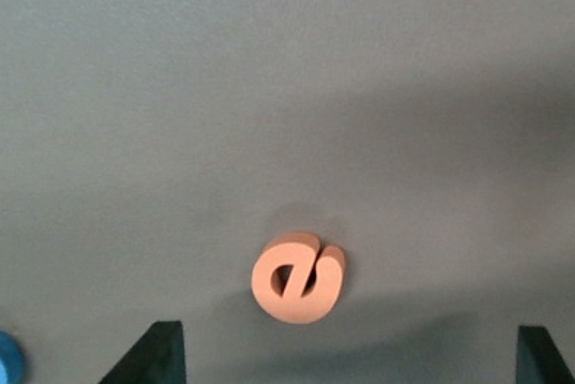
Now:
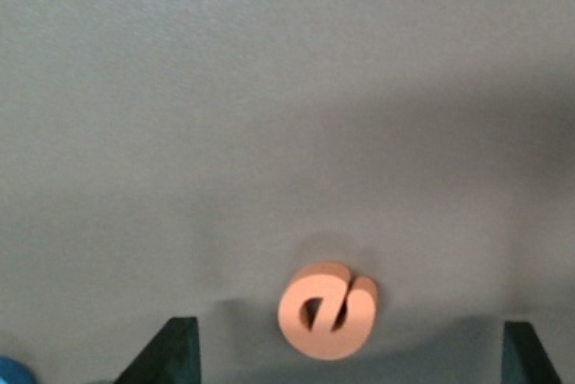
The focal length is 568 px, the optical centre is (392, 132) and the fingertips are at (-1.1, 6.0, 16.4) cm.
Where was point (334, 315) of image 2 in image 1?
[304, 281]
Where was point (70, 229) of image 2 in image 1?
[55, 205]
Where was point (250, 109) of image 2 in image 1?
[224, 88]
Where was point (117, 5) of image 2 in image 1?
out of view
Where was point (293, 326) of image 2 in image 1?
[265, 292]
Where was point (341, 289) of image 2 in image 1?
[310, 256]
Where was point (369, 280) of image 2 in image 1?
[337, 248]
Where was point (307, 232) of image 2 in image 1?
[288, 214]
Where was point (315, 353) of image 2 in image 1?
[287, 318]
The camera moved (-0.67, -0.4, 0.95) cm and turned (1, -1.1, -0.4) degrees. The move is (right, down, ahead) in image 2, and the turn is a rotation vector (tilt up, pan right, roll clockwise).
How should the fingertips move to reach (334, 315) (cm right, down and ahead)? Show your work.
Match in image 1: (304, 281)
Lens distortion: small
With the camera's turn undone = (304, 281) rotated by (-1, 1.1, 0.4) degrees = (314, 291)
Disparity in y = 291 - 315 = -24 px
Pixels from centre = 291 - 132 = 159 px
Depth = (focal length * move down - pixels from centre * move ahead) / disparity = (568 * (-0.4) - 159 * 0.95) / (-24) = (-227.2 - 151.05) / (-24) = -378.25 / (-24) = 15.8 cm
Right of the camera = (x - centre x) * depth / focal length = (334 - 392) * 15.8 / 568 = -1.6 cm
Down from the camera = (y - centre y) * depth / focal length = (315 - 132) * 15.8 / 568 = 5.1 cm
Offset = (right, down, depth) - fingertips = (-1.6, 5.1, 15.8) - (-1.1, 6.0, 16.4) = (-0.5, -0.9, -0.6) cm
Between the fingers? yes
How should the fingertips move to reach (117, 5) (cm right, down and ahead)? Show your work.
Match in image 1: out of view, so can't triangulate
Estimated depth ≈ 14.8 cm
Right of the camera = (x - centre x) * depth / focal length = (117 - 392) * 14.8 / 568 = -7.2 cm
Down from the camera = (y - centre y) * depth / focal length = (5 - 132) * 14.8 / 568 = -3.3 cm
Offset = (right, down, depth) - fingertips = (-7.2, -3.3, 14.8) - (-1.1, 6.0, 16.4) = (-6.1, -9.3, -1.6) cm
Between the fingers? no
